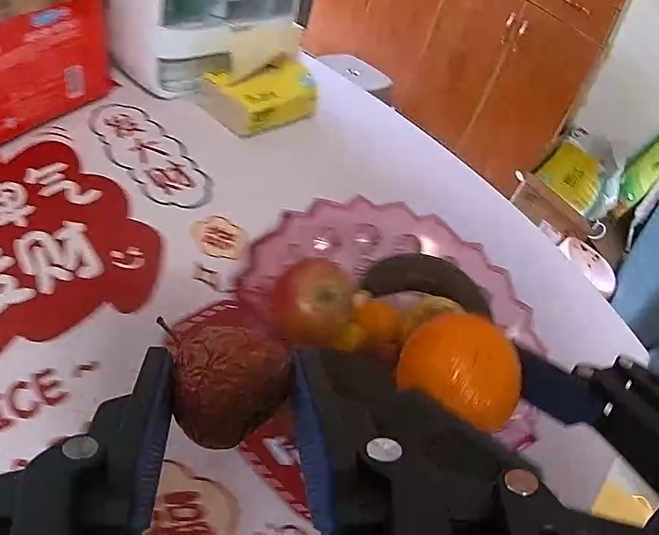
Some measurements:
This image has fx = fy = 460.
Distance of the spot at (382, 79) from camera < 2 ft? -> No
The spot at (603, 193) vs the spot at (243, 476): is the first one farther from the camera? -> Yes
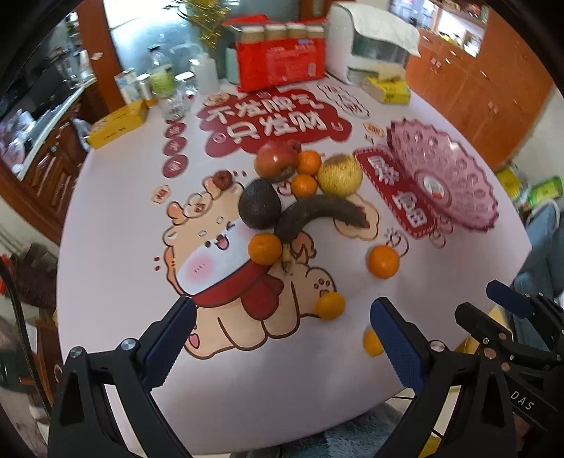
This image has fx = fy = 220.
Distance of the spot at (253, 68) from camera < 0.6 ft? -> No
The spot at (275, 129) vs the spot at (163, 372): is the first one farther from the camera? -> Yes
